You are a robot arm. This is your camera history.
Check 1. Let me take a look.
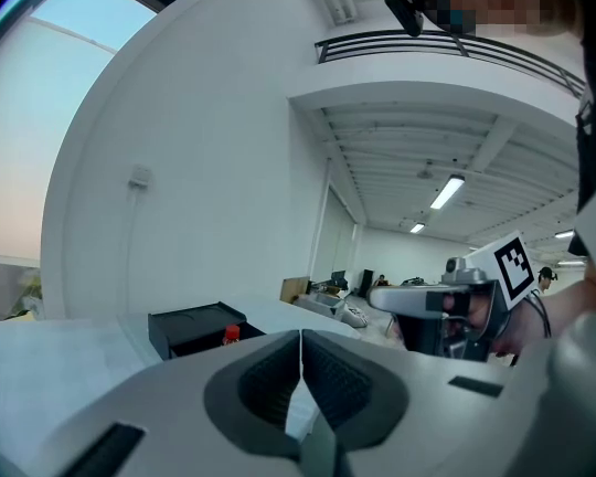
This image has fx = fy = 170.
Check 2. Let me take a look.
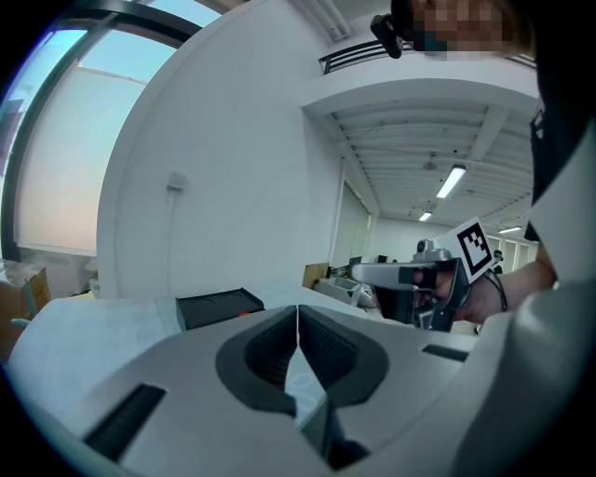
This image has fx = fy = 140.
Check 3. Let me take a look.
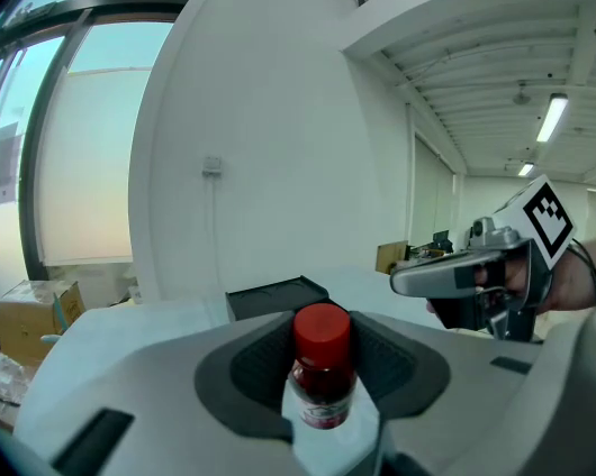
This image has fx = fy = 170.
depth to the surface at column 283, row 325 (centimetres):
10
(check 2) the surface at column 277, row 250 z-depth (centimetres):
122
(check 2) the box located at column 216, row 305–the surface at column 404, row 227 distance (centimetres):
588
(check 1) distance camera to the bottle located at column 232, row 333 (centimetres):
32
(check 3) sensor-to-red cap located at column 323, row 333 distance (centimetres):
9
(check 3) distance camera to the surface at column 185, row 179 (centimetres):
66
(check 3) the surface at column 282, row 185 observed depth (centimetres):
89
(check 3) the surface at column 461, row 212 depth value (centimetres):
341
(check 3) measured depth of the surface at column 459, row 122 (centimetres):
162
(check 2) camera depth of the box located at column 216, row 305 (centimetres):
36
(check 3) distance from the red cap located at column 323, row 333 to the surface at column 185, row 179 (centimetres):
82
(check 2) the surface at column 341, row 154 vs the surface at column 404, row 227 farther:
surface at column 404, row 227
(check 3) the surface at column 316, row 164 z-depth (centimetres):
98
